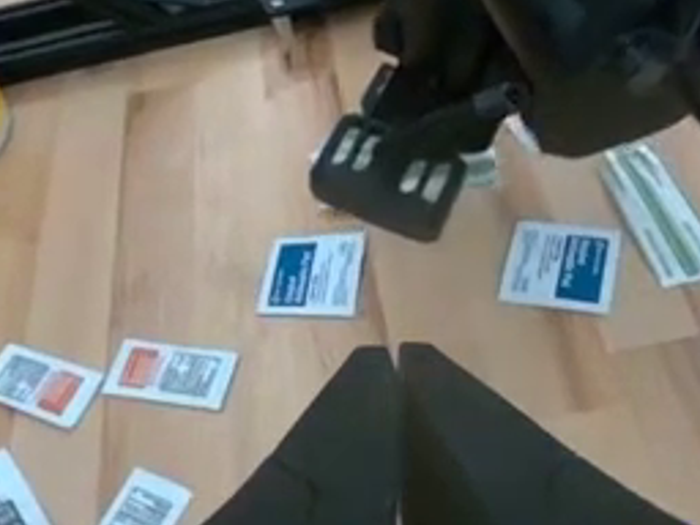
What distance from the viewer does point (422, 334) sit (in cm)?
41.4

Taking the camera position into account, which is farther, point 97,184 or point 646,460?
point 97,184

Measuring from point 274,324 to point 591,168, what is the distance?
0.183 metres

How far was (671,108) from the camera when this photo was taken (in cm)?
26.4

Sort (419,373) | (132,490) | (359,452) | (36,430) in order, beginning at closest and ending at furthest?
(359,452) < (419,373) < (132,490) < (36,430)

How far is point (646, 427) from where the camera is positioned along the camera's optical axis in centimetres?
36.7

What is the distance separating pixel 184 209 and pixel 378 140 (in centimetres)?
18.6

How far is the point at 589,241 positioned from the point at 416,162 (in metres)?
0.134

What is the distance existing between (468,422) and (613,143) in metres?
0.208

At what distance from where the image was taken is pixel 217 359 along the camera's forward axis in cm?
42.4

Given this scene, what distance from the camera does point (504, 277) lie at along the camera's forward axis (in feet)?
1.401

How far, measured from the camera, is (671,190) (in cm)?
44.5

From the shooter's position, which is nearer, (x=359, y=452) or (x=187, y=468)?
(x=359, y=452)

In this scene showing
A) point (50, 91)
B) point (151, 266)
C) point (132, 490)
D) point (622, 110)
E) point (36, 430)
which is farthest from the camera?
point (50, 91)

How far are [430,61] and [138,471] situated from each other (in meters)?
0.218

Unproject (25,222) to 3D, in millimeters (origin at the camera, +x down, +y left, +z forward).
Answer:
(-23, 190, 510)

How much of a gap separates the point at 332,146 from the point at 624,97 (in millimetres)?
122

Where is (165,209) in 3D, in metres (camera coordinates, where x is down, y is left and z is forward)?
(-0.030, 0.105, 0.497)

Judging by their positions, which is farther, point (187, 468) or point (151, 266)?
point (151, 266)

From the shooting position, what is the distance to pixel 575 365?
15.39 inches

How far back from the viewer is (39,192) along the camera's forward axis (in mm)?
524

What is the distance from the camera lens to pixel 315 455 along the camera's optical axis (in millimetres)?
74

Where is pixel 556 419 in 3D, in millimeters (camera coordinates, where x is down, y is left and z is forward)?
(65, -86, 376)
